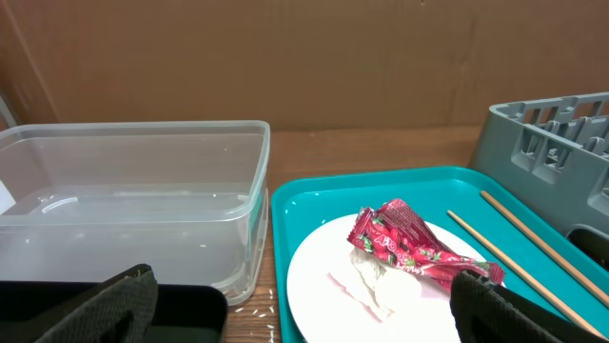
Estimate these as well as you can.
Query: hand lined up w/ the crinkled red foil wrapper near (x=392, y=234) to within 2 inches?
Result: No.
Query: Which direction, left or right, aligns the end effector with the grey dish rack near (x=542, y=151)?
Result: Right.
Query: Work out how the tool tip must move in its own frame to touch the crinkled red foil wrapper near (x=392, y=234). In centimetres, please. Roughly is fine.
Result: Right by 7 centimetres, then down by 9 centimetres, then forward by 14 centimetres.
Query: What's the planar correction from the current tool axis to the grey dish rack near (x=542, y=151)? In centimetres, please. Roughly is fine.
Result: Right by 27 centimetres, then down by 6 centimetres.
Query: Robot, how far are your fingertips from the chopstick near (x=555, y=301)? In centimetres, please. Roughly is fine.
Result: 29 centimetres.
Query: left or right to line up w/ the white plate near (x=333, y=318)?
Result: Right.
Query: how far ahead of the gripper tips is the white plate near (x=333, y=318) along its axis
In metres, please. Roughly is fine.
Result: 0.11 metres.
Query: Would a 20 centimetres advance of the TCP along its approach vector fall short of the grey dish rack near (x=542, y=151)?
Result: Yes.
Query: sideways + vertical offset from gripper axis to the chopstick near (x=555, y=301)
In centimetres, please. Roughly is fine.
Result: Right by 22 centimetres, then down by 15 centimetres.
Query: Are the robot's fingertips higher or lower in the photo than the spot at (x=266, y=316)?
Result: Higher.
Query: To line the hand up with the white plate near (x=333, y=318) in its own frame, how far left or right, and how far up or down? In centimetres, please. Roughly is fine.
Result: Right by 2 centimetres, then down by 15 centimetres.
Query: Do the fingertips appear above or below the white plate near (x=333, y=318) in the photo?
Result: Above.
